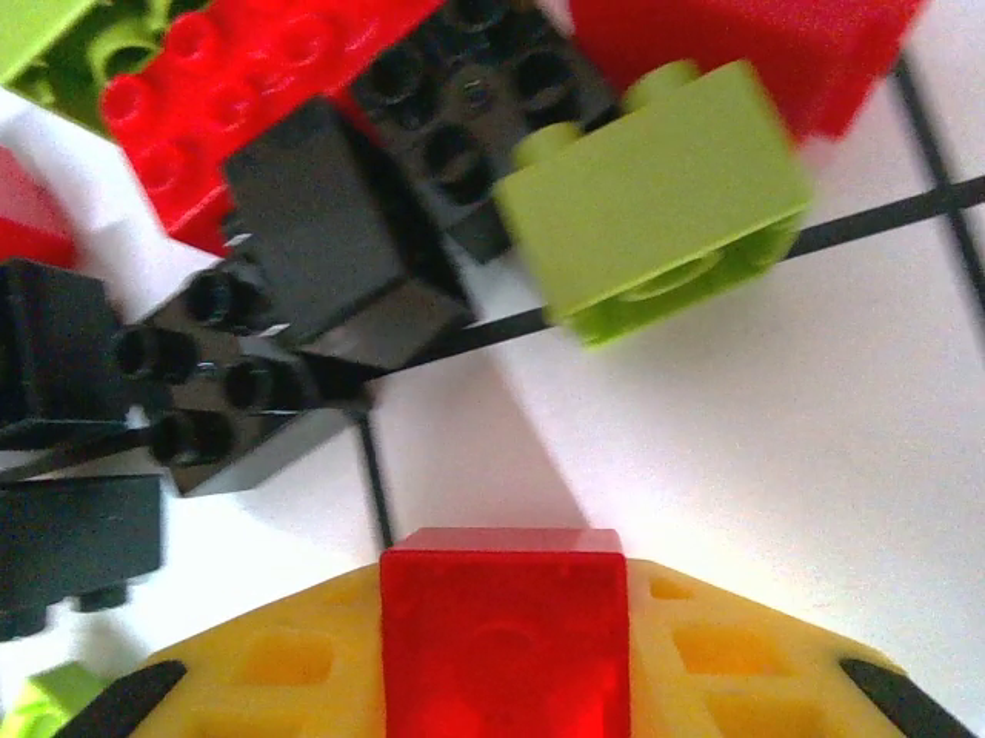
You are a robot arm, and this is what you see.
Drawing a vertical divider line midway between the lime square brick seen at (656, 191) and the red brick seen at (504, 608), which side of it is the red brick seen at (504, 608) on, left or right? left
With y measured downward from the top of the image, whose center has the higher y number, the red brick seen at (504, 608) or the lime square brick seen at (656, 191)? the red brick
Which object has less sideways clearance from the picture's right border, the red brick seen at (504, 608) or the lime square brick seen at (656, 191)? the lime square brick
